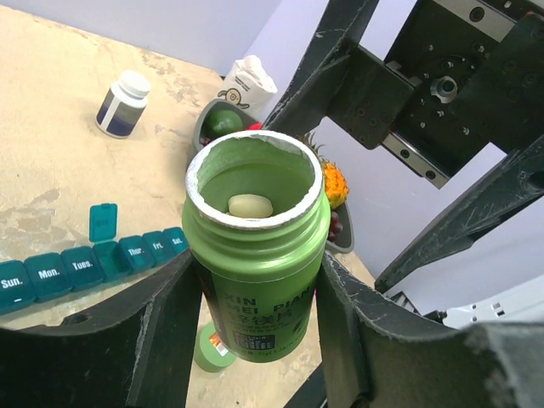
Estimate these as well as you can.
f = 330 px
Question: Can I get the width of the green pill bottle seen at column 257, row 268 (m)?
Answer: Roughly 0.043 meters.

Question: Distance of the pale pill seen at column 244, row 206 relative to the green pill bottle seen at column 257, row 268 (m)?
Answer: Roughly 0.032 meters.

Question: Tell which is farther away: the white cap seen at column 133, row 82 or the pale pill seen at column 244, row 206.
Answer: The white cap.

